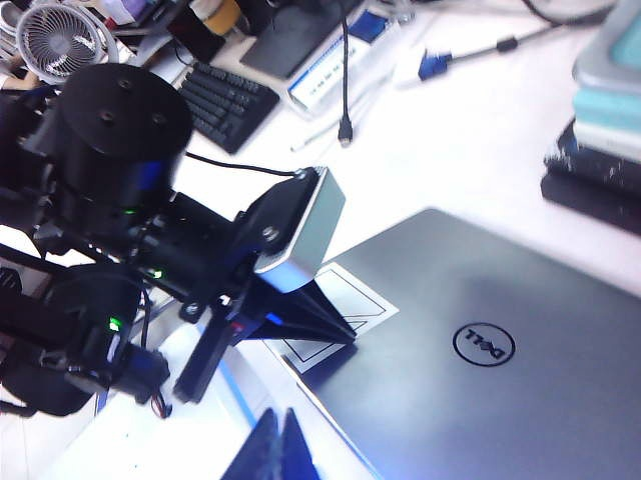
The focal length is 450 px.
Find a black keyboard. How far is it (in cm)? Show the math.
Location: (226, 100)
Edge pixels: (200, 132), (241, 76)
Apparent size = √((241 - 200)² + (132 - 76)²) = 69 px
Physical size ≈ 13.2 cm
Distance from the camera = focal length · physical size / apparent size = 450 · 13.2 / 69 = 86.1 cm
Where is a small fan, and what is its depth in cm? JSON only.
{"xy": [60, 41], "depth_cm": 111.4}
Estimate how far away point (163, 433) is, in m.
0.552
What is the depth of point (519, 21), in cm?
57.4
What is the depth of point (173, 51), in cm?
131.5
